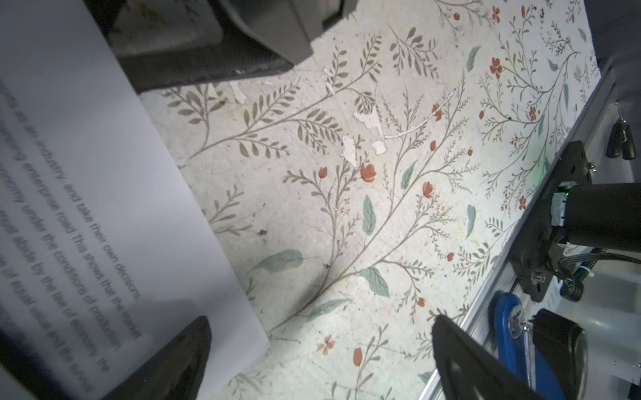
**Question:** With the surface at x=56, y=364 as zero, what's the depth of the surface at x=580, y=147? No need to be exact.
**Answer:** 20 cm

**Question:** What depth does the camera see the surface at x=443, y=374 at? No need to be exact.
**Answer:** 9 cm

**Question:** Distance of the surface at x=384, y=357 from the lens? No need to be exact.
**Answer:** 15 cm

**Question:** From the surface at x=56, y=364, how far is the surface at x=384, y=357? No need to be exact.
**Answer:** 16 cm

**Question:** What's the z-distance of the surface at x=408, y=153 from the camera? No need to be exact.
**Answer:** 16 cm

**Question:** How far back from the lens is the surface at x=584, y=96? No need to be exact.
**Answer:** 31 cm

